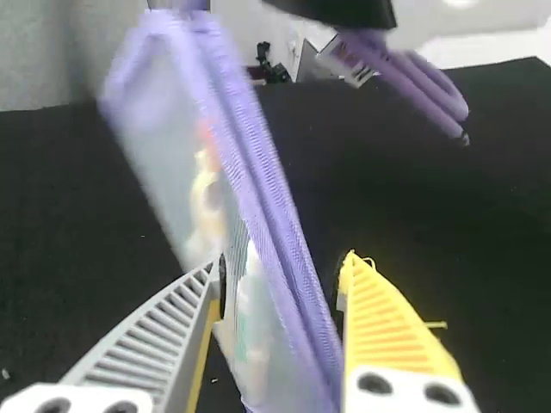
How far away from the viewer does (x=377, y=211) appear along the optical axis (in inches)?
16.34

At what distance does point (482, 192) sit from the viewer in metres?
0.45

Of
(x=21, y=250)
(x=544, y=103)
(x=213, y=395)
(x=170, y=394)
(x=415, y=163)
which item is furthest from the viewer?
(x=544, y=103)

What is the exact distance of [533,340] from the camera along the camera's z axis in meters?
0.31

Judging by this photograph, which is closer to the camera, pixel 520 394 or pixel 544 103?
pixel 520 394

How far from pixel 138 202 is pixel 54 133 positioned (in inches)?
6.38

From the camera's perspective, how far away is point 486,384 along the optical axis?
284mm

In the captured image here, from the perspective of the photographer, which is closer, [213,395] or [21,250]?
[213,395]

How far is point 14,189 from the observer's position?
401 millimetres

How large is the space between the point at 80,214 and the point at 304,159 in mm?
252

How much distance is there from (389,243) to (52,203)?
1.103 ft

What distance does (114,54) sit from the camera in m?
0.51

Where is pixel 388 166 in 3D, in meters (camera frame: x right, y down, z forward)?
(0.149, -0.043, 0.474)

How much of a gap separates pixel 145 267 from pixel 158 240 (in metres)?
0.03

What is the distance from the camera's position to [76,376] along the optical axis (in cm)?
7.6

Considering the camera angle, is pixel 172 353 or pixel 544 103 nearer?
pixel 172 353

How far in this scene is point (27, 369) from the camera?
0.28 metres

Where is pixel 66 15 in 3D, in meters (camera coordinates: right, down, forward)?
(-0.234, -0.219, 0.461)

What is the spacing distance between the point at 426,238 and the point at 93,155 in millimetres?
372

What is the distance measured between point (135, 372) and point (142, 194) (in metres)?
0.35

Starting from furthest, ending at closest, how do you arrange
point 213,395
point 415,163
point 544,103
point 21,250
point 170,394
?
point 544,103
point 415,163
point 21,250
point 213,395
point 170,394

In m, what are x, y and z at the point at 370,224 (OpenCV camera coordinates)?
(0.107, 0.023, 0.399)

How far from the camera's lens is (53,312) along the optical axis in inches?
12.25
